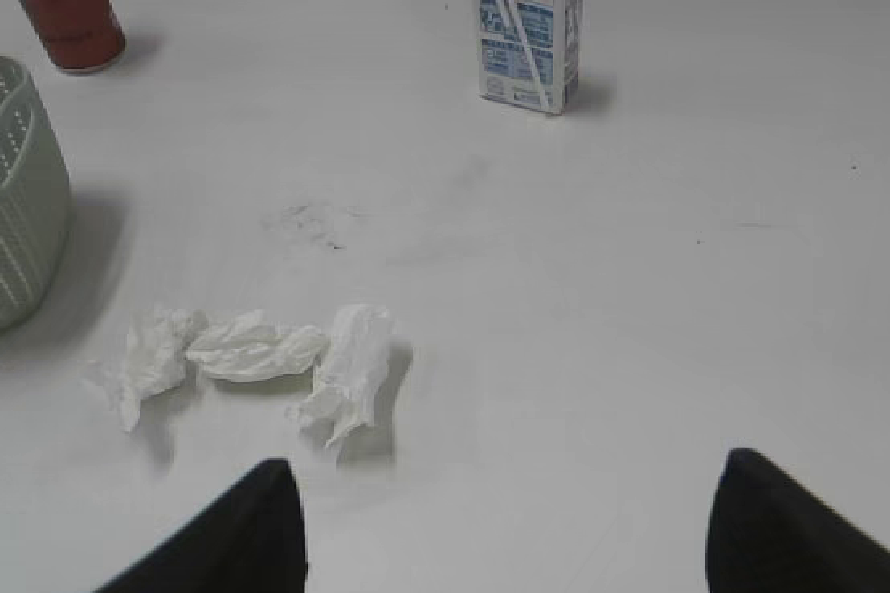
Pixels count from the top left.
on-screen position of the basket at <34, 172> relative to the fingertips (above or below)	above
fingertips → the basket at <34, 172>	16.4 inches
